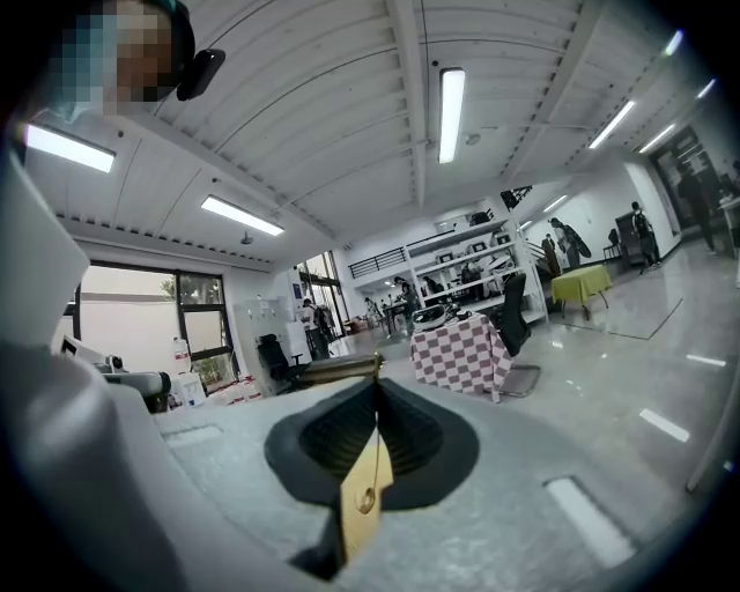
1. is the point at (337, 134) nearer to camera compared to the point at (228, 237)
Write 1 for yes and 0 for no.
1
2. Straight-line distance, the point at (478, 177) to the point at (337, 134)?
2.92 m
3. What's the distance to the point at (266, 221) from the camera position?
2.08 m
